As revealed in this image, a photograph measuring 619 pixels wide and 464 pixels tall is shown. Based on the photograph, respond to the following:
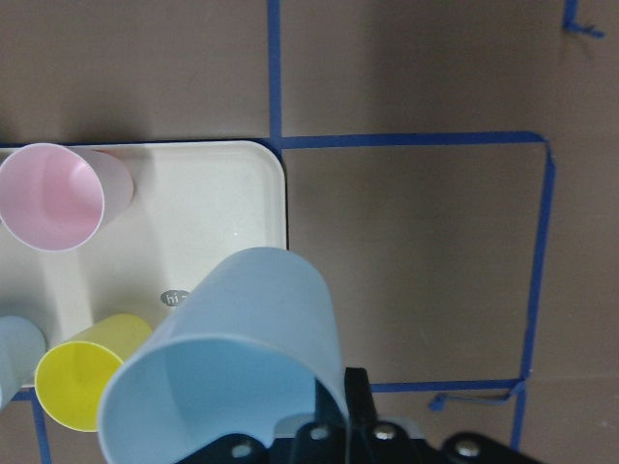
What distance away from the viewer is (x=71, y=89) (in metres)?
0.387

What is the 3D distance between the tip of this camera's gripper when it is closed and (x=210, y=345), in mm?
57

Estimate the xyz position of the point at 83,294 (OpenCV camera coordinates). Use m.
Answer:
(-0.217, 0.057, 0.426)

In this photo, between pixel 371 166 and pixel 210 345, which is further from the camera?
pixel 371 166

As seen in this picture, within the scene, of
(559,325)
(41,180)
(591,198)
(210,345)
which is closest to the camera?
(210,345)

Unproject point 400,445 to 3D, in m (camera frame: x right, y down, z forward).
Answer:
(0.022, 0.051, 0.108)

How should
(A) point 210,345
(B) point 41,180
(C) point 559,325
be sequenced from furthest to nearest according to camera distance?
(C) point 559,325
(B) point 41,180
(A) point 210,345

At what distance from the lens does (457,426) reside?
0.474m

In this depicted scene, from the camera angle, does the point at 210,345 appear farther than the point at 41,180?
No

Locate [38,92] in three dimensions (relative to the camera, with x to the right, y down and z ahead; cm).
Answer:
(-23.6, -12.2, 38.6)

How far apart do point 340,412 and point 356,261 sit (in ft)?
0.994

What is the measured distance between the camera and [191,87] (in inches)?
15.32

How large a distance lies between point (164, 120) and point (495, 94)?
0.959 feet

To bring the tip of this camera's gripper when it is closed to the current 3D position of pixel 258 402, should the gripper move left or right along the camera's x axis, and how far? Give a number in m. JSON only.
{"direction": "left", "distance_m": 0.033}

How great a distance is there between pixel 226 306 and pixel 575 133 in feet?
1.299

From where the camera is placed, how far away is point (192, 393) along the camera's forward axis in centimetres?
16.3

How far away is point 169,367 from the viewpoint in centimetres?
15.8

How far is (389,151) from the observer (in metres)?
0.404

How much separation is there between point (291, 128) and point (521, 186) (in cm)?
21.8

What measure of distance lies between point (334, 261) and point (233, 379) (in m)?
0.256

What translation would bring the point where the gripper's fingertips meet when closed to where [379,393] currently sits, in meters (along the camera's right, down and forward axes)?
(0.057, 0.107, 0.299)

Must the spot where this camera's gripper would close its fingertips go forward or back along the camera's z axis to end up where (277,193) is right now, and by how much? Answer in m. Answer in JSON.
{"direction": "forward", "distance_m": 0.247}

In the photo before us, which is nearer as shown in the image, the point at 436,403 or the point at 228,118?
the point at 228,118

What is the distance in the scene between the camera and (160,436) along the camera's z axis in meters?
0.142

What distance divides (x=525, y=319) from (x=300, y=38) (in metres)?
0.343

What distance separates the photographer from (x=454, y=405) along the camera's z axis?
0.467 meters

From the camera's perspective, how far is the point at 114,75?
38.6cm
